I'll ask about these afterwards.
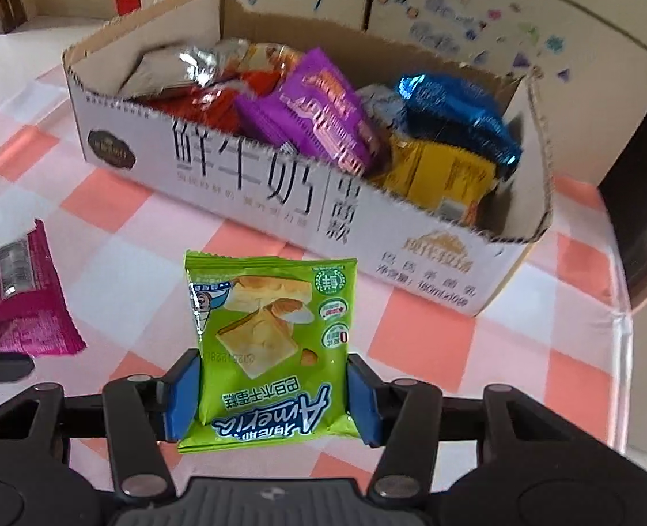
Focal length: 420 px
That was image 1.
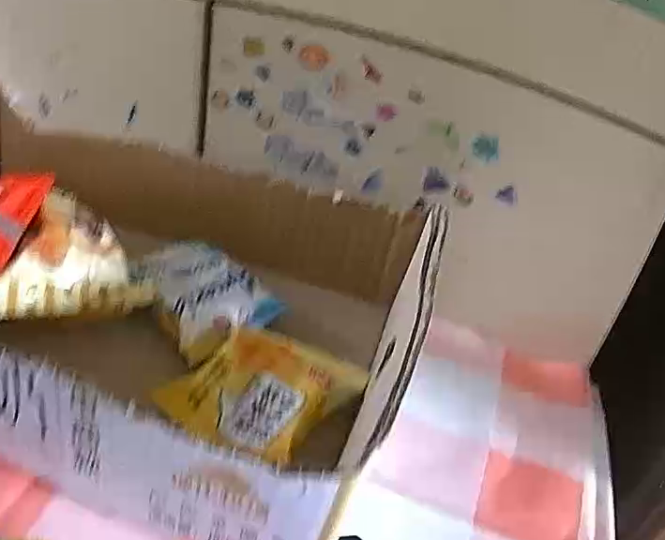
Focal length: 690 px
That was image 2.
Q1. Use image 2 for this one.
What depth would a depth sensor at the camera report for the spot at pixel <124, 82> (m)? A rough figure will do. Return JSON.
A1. {"result_m": 0.40}

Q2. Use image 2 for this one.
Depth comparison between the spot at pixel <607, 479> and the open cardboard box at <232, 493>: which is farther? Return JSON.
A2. {"result": "spot at pixel <607, 479>"}

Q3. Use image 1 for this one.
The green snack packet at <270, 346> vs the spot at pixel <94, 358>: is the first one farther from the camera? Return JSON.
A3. {"result": false}

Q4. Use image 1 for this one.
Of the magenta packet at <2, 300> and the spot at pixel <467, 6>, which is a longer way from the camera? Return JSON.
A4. {"result": "spot at pixel <467, 6>"}

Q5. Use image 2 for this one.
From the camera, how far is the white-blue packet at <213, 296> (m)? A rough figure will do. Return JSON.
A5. {"result_m": 0.34}

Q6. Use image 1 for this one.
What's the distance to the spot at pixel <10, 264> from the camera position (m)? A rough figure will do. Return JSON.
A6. {"result_m": 0.15}

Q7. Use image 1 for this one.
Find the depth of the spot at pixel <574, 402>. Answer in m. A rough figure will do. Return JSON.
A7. {"result_m": 0.22}

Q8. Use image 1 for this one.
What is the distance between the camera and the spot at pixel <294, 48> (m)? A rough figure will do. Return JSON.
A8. {"result_m": 0.35}

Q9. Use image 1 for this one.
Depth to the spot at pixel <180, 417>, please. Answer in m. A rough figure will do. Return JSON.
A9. {"result_m": 0.10}

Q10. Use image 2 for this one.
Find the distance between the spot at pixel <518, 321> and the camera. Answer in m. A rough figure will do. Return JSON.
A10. {"result_m": 0.41}

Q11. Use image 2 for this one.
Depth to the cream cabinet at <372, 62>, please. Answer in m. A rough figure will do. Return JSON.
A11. {"result_m": 0.36}

